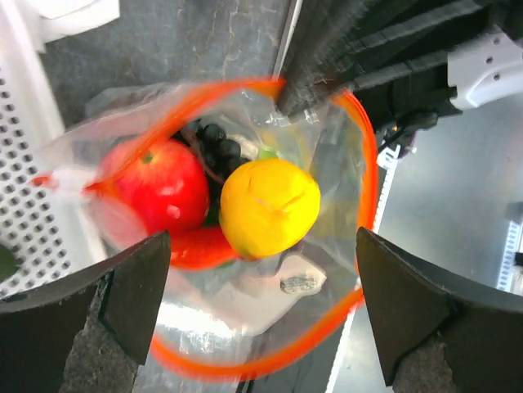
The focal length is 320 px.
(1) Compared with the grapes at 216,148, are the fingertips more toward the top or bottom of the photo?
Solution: bottom
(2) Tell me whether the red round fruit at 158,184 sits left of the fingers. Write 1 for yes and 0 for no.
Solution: 1
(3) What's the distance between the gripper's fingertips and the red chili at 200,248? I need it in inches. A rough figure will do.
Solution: 3 in
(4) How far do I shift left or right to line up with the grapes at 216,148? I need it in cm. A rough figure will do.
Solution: left 3 cm
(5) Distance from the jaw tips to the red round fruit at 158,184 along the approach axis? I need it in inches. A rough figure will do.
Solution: 2 in
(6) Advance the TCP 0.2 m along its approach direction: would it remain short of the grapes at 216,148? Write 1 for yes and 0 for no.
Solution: 0
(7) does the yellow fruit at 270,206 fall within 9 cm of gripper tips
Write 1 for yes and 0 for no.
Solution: 1
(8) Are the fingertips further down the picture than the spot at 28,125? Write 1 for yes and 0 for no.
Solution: 1
